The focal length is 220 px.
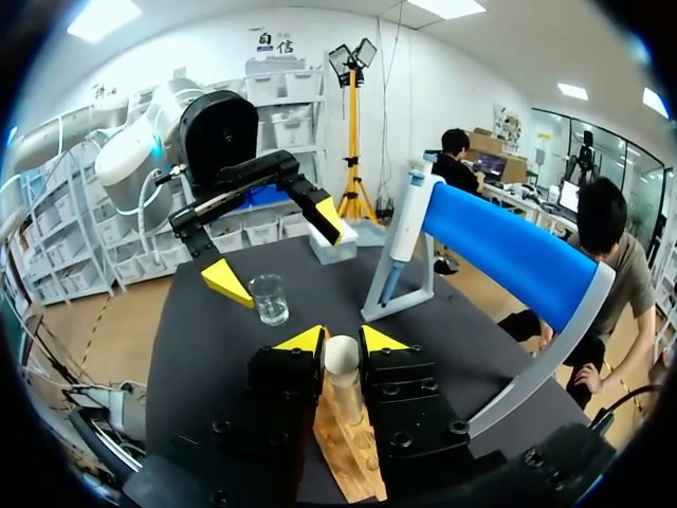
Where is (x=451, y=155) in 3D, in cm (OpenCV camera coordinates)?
(78.0, -66.5, 138.0)

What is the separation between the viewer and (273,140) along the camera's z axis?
5.357 ft

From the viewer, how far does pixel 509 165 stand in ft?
7.456

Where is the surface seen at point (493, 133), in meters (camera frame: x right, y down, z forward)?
(2.657, -2.003, 2.907)

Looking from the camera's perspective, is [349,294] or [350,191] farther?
[350,191]

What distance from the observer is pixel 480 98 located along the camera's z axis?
2519 millimetres

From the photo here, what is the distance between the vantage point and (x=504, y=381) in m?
0.251

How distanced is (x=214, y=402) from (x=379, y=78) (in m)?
2.838

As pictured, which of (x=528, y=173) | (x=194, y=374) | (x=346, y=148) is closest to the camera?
(x=194, y=374)

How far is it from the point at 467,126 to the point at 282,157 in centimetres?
362.7

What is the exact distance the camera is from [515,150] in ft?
10.899

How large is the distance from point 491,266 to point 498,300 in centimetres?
168.3

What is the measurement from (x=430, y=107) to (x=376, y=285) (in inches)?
116.10

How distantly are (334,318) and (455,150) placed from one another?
1.491 meters

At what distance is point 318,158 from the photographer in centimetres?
203.3

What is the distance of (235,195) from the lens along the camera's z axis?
18.4 centimetres

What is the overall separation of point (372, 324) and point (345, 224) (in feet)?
1.011

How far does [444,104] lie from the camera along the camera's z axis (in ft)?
7.867

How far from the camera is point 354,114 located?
1.569 meters

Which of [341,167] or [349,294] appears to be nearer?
[349,294]

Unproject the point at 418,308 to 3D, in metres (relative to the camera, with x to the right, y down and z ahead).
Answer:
(0.155, 0.126, 0.430)

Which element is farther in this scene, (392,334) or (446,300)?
(446,300)

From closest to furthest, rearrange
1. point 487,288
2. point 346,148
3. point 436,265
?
point 487,288, point 436,265, point 346,148
